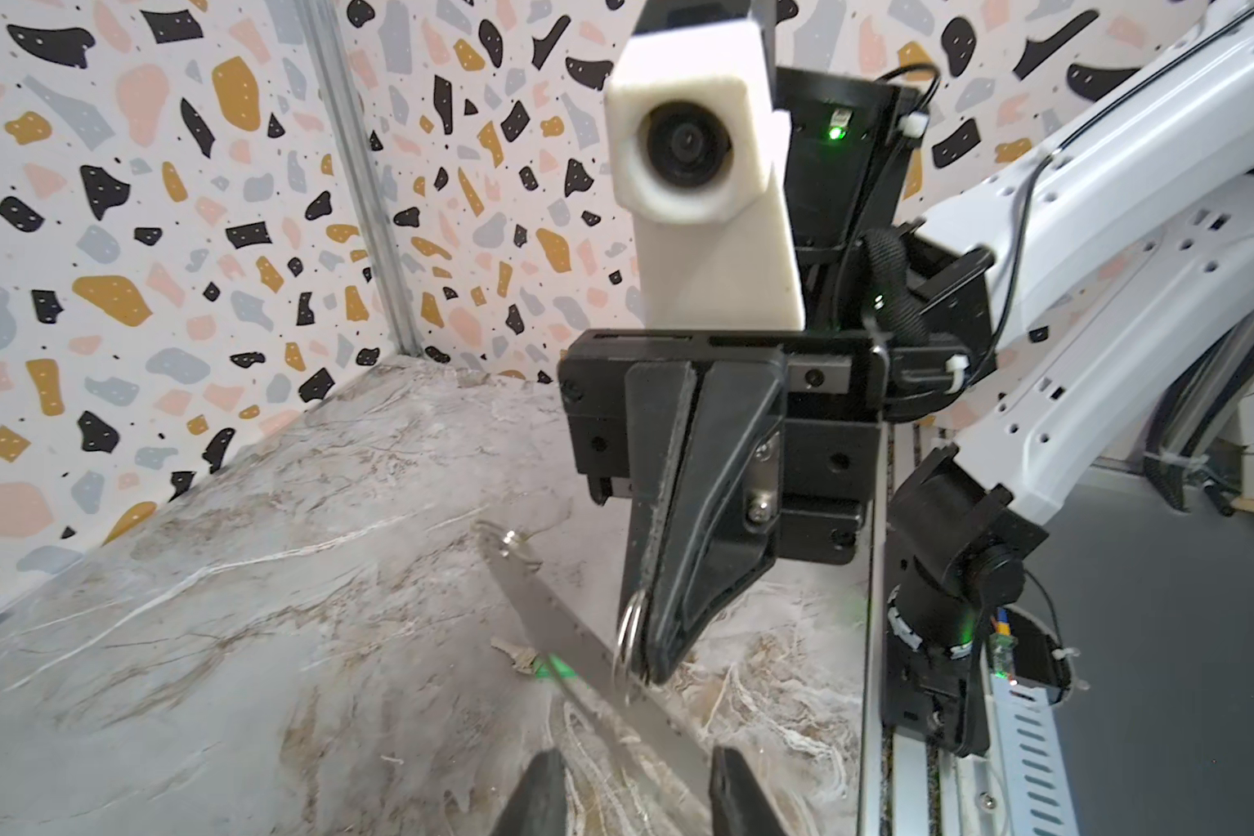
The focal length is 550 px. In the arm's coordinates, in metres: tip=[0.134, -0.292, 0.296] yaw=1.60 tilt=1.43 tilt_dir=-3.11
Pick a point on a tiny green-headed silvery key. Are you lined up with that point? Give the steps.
Tiny green-headed silvery key: at (547, 666)
Where the gripper would land if it went straight down: below the image
Gap right in the image ≈ -0.076 m
Gap up in the image ≈ 0.227 m
Image right, in the arm's axes = (cos(yaw), sin(yaw)) = (cos(1.60), sin(1.60)) = (-0.029, 1.000)
Image up, in the arm's axes = (-sin(yaw), cos(yaw)) = (-1.000, -0.029)
Move = gap right * image right + gap up * image up = -0.076 * (-0.029, 1.000) + 0.227 * (-1.000, -0.029) = (-0.225, -0.083) m
New position = tip + move = (0.134, -0.292) + (-0.225, -0.083) = (-0.091, -0.375) m
Length of the move = sqrt((-0.225)^2 + (-0.083)^2) = 0.240 m
Lined up (within 0.02 m)? 0.240 >= 0.02, so no
